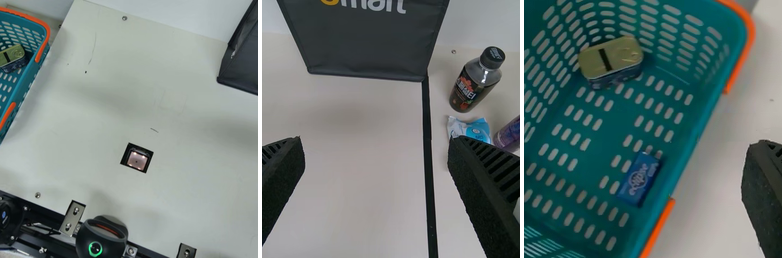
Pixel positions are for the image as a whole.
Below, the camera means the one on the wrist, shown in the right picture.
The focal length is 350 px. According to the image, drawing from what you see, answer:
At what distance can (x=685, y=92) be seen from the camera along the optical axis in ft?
1.93

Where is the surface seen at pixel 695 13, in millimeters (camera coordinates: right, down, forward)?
(56, -153, 460)

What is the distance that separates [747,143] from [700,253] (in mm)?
137

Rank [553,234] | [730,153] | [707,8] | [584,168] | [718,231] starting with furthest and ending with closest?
1. [584,168]
2. [553,234]
3. [707,8]
4. [730,153]
5. [718,231]

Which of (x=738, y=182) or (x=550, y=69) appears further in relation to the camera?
(x=550, y=69)

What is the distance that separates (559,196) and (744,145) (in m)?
0.28

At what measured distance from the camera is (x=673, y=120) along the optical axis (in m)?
0.57

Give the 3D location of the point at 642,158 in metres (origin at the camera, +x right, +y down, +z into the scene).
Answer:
(-0.016, 0.045, 0.526)

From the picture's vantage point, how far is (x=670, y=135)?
56.5cm

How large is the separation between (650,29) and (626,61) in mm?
62

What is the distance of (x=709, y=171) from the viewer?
0.41m

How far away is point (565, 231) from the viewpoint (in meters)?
0.51

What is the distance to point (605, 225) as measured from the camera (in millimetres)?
513

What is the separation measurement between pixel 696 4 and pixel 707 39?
5.5cm

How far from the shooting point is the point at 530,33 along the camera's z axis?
1.423 ft

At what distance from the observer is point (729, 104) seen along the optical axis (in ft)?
1.42

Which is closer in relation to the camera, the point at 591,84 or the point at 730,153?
the point at 730,153

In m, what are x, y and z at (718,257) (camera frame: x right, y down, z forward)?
(0.069, 0.136, 0.375)

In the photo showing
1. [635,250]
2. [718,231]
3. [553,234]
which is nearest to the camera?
[635,250]

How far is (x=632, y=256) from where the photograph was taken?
312mm

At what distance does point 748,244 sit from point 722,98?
0.17 meters

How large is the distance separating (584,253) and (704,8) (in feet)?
1.19

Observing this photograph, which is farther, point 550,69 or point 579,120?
point 579,120
